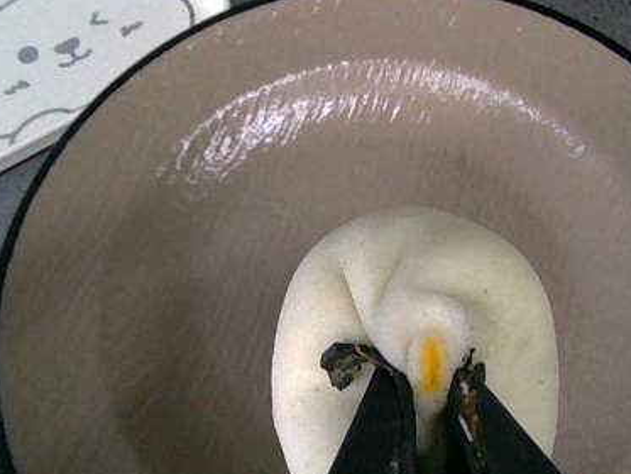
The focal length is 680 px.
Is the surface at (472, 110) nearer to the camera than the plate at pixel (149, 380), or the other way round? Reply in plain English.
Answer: In the comparison between the plate at pixel (149, 380) and the surface at (472, 110), the closer to the camera is the plate at pixel (149, 380).
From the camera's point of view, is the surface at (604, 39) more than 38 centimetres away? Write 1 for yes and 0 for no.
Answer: 0
